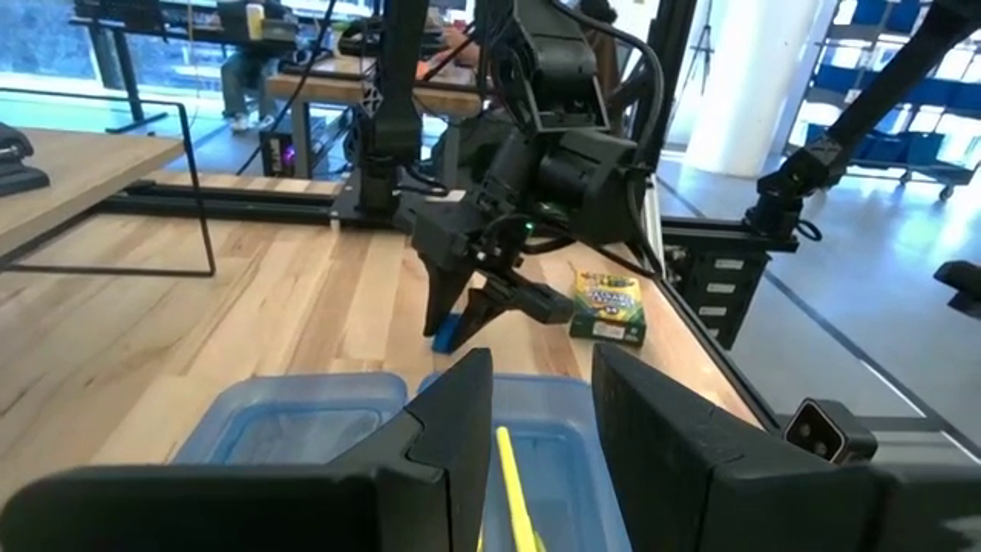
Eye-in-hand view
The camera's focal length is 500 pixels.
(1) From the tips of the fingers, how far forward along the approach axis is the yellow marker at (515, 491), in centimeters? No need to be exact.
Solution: 16
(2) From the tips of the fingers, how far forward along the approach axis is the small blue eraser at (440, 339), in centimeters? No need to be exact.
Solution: 32
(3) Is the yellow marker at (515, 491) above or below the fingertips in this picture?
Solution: below
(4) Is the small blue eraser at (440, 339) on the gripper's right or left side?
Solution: left
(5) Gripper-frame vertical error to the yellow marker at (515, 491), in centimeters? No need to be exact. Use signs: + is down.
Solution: 18
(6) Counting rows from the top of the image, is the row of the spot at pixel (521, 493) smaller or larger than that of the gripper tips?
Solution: larger
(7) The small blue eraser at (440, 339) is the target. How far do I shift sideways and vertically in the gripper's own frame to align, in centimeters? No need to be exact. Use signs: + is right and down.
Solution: -6, 16
